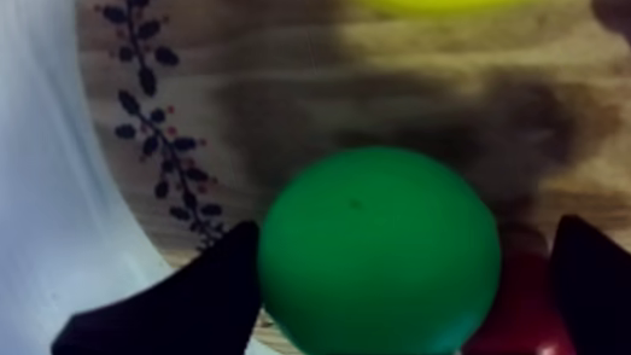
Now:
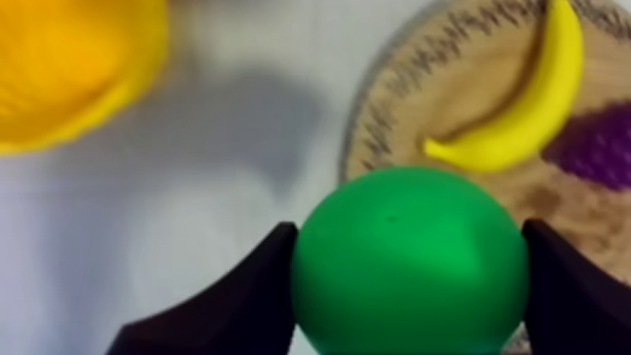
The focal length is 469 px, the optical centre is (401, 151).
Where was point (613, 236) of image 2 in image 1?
out of view
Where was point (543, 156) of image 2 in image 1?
[594, 7]
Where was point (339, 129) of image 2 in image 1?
out of view
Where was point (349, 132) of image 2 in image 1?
out of view
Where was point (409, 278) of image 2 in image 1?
moved
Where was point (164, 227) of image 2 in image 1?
out of view
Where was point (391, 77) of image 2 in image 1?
out of view
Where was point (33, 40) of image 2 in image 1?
out of view
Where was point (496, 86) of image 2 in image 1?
out of view
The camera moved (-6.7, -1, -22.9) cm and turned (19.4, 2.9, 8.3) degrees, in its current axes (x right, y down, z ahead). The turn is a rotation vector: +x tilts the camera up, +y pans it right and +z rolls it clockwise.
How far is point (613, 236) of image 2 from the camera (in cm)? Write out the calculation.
Match in image 1: out of view, so can't triangulate
Depth ≈ 39.7 cm
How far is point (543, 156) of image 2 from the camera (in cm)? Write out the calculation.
Match in image 1: (594, 7)
Lens distortion: too large to triangulate
Depth ≈ 37.4 cm
